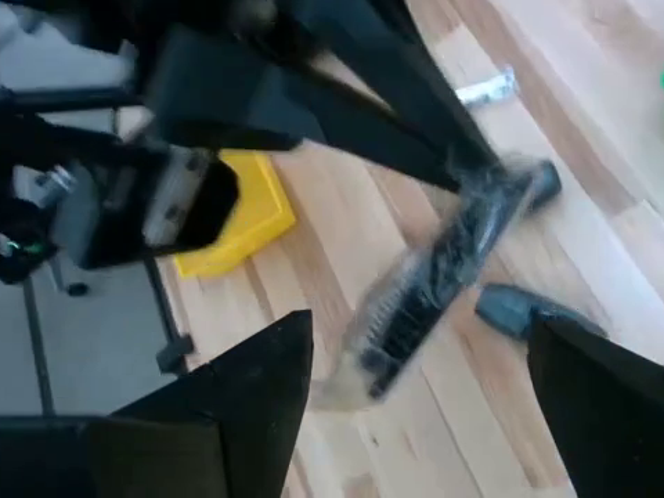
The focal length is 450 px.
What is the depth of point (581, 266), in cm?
40.8
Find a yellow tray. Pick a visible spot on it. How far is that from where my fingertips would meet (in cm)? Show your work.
Where the fingertips would meet: at (422, 329), depth ≈ 10.9 cm
Yellow tray: at (259, 198), depth ≈ 56.2 cm
Ahead = object depth - fingertip depth = 56.2 - 10.9 = 45.3 cm
Right of the fingertips ≈ -16.0 cm
Down from the fingertips ≈ -8.7 cm
Total distance = √(ahead² + right² + down²) = √(45.3² + (-16.0)² + (-8.7)²) = 48.8 cm
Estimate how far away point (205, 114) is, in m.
0.116
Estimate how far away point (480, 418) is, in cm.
41.9
